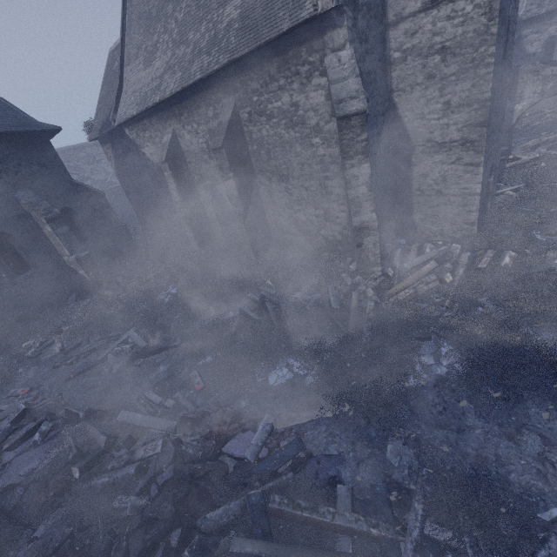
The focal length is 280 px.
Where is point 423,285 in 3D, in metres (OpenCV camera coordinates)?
(3.71, 0.19, 7.12)

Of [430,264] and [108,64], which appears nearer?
[430,264]

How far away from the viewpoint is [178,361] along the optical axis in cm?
772

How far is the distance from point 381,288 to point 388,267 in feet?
2.11

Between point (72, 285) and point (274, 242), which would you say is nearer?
point (274, 242)

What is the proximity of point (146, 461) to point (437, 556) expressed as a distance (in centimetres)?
456

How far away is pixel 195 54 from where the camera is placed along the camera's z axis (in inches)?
383

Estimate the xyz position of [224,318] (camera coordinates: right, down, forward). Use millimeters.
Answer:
(-1790, 1303, 9164)

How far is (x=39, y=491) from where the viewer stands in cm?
503

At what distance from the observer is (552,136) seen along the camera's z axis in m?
15.6

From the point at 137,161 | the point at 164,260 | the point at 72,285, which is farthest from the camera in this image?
the point at 137,161

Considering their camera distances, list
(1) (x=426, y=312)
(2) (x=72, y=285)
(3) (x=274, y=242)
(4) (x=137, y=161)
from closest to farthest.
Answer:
(1) (x=426, y=312) < (3) (x=274, y=242) < (2) (x=72, y=285) < (4) (x=137, y=161)

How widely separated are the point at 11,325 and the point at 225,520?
1299 centimetres

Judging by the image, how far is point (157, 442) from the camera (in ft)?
16.8

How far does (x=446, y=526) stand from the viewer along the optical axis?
3.47 m

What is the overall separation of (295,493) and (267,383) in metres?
2.37

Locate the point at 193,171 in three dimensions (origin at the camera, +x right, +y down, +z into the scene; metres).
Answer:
(-3.97, -5.03, 13.03)

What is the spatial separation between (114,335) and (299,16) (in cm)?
1063

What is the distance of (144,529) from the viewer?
12.7 ft

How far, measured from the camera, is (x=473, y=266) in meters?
7.80

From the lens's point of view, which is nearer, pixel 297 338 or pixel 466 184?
pixel 297 338

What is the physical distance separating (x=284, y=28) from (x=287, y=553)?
33.0 feet

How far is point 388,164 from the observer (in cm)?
918
